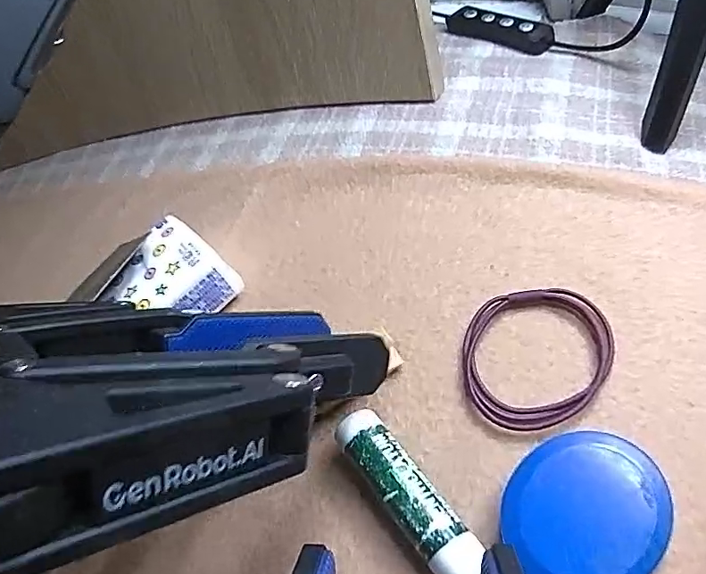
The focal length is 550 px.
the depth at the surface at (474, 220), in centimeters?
The camera is 21.9 centimetres from the surface at (474, 220).

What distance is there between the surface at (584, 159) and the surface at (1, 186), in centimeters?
Around 49.7 centimetres.

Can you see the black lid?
No

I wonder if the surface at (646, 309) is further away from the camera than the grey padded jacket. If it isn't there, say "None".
None

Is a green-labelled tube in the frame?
Yes

